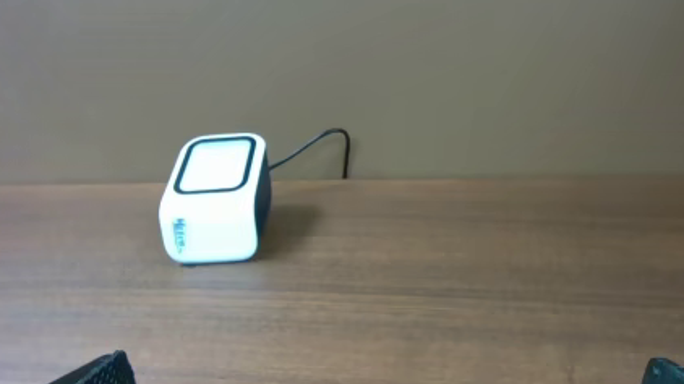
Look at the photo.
Q: What's the range from the camera to the surface at (62, 156), in centimetres? Leave out the unit.
A: 71.8
Q: what depth is the surface at (673, 59) at
Report lengths in centimetres. Leave out the unit.
A: 51.3
Q: Assess if the surface at (315, 258) is at a larger distance from the camera than the surface at (23, 243).
A: no
Q: What distance separates the surface at (576, 360) from the camera, in centimetres? Leave out the unit.
A: 33.6
Q: Which lies at the greater depth: the surface at (156, 352) or the surface at (149, 31)?
A: surface at (149, 31)
